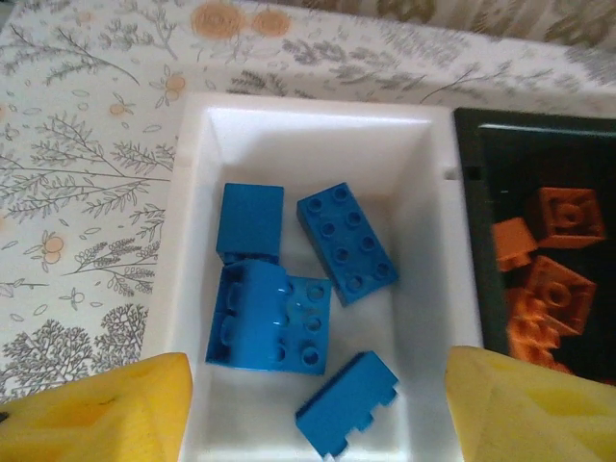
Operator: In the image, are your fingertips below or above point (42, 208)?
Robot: below
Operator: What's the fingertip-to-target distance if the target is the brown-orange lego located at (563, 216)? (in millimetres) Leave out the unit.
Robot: 197
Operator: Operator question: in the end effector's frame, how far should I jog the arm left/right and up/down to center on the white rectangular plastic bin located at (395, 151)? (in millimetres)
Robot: 40 right, 26 up
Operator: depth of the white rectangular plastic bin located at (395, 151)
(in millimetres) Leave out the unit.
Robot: 188
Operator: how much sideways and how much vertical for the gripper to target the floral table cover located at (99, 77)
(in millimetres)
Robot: 150 left, 55 up
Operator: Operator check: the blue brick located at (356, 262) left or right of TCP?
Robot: right
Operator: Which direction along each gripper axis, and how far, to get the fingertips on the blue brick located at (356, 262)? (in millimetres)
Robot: 22 right, 31 down, 105 forward
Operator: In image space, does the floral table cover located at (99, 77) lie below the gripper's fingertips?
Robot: no
